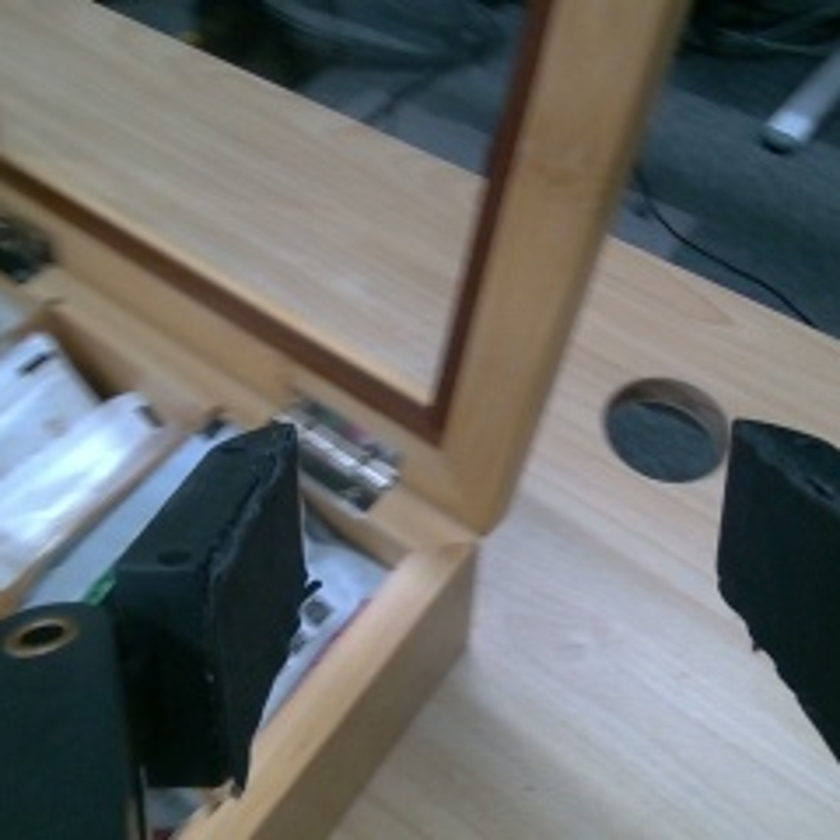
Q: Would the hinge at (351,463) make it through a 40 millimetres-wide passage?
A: Yes.
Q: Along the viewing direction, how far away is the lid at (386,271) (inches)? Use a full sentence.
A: Relative to the camera, the lid at (386,271) sits at a depth of 13.5 inches.
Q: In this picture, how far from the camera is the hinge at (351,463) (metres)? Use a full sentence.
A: The hinge at (351,463) is at a depth of 0.199 metres.
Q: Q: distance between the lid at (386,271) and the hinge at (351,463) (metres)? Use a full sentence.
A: From the lid at (386,271) to the hinge at (351,463) it is 0.165 metres.
